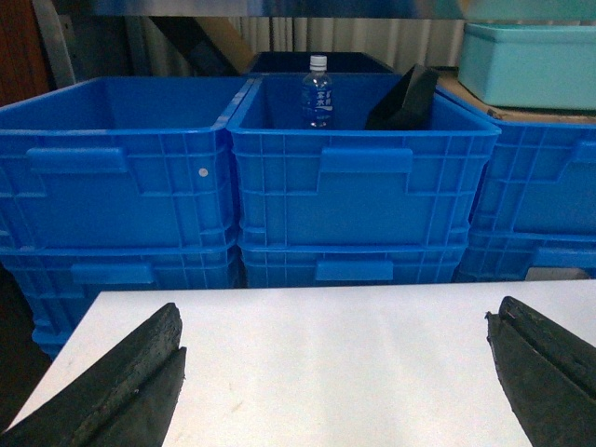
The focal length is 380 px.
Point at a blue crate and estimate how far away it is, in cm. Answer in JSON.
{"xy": [348, 185], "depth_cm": 45.4}
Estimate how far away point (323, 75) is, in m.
0.709
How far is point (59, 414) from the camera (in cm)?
6.3
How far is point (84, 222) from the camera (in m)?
0.462
